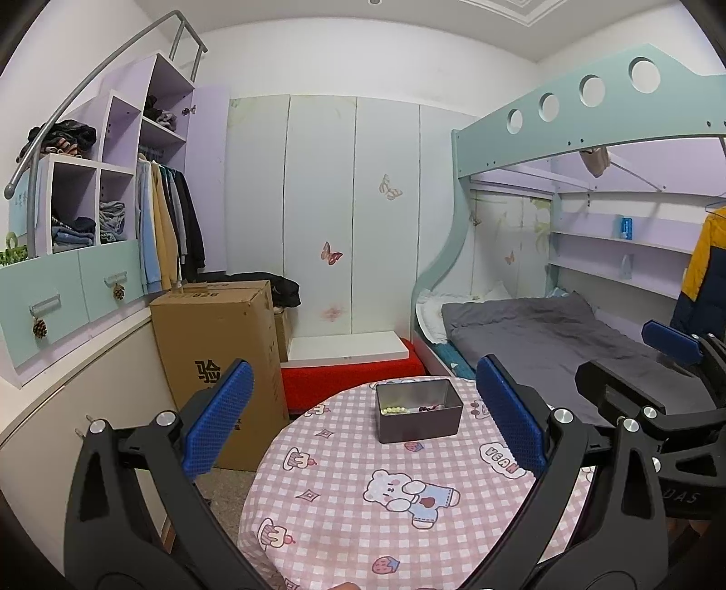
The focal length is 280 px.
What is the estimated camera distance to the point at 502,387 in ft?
0.28

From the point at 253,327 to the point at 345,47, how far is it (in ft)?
5.71

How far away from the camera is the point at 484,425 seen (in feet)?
1.44

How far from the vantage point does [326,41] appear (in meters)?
1.32

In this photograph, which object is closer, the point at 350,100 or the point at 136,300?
the point at 136,300

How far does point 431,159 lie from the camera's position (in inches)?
62.05

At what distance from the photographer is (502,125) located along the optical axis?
1046mm

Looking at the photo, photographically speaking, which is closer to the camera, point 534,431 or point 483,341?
point 534,431

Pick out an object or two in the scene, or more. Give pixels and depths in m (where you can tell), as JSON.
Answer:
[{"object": "round table", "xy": [344, 513], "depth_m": 0.272}, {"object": "cardboard box", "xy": [222, 359], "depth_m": 0.882}, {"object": "grey metal tin", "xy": [418, 411]}, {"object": "grey sheet", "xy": [545, 336], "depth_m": 1.198}]

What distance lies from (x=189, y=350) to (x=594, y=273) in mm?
2194

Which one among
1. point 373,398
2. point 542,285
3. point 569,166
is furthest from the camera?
point 542,285

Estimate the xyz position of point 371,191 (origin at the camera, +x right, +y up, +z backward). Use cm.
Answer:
(4.0, 50.9, -156.3)

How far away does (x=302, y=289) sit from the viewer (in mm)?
1609

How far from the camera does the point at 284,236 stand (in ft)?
5.03

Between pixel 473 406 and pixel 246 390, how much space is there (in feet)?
1.72

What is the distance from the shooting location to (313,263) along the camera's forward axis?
159.2 cm

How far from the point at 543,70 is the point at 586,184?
1.22m

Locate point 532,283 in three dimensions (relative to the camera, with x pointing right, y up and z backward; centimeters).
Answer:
(127.1, -2.9, -185.3)
